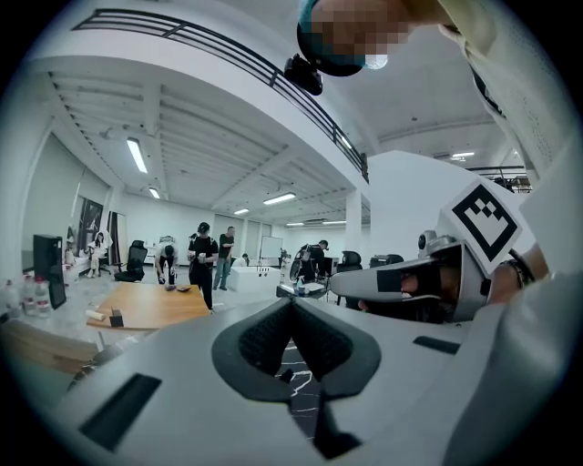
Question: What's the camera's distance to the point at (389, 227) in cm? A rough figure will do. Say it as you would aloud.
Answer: three hundred twenty-three centimetres

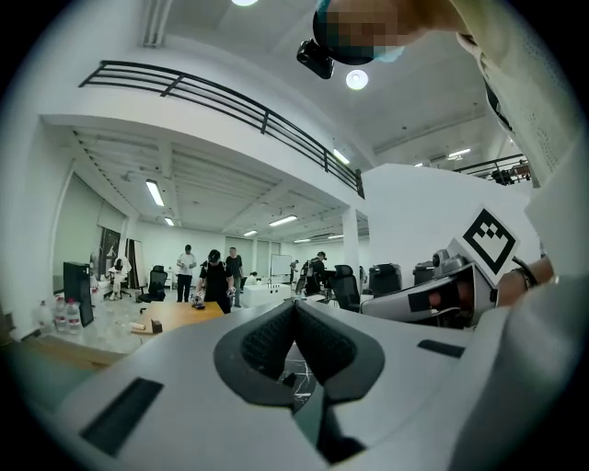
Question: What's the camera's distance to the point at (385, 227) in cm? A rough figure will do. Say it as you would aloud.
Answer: three hundred fifty-eight centimetres

